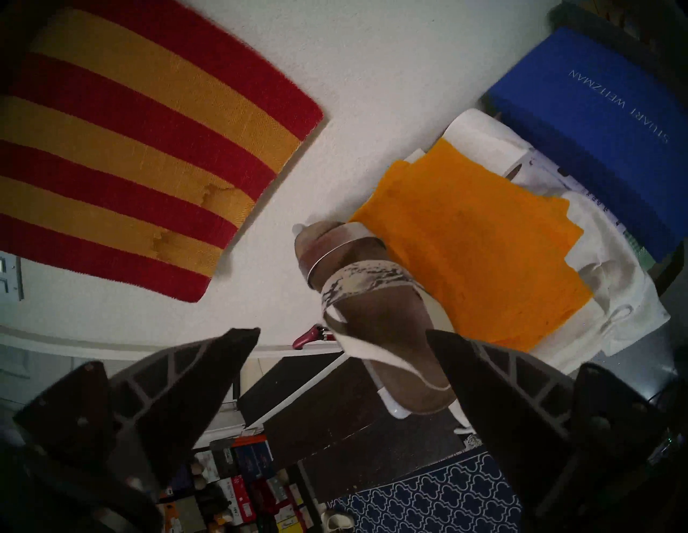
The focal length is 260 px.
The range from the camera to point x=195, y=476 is 49 in.
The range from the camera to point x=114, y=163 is 10 in.
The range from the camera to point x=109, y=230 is 11 in.
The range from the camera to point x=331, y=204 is 17 in.
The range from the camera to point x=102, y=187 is 10 in.
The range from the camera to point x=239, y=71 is 9 in.
